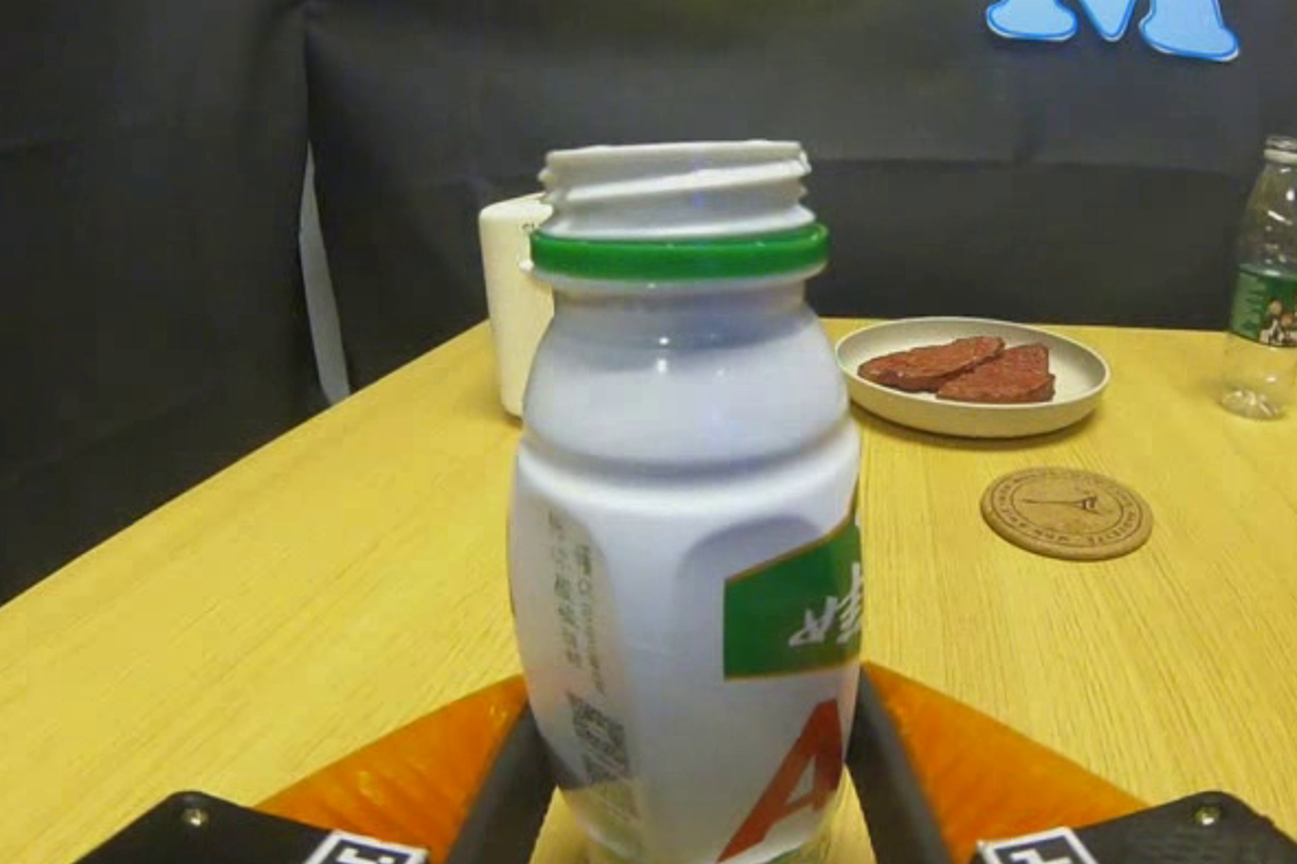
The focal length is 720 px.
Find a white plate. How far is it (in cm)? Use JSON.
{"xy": [924, 414], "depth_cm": 41.0}
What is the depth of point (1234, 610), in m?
0.221
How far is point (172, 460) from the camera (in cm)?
60.0
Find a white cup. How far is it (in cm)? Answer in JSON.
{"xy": [524, 304], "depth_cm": 40.6}
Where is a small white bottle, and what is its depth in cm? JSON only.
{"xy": [689, 440], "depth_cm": 8.4}
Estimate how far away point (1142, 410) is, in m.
0.444
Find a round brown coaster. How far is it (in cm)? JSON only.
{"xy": [1060, 513], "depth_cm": 31.5}
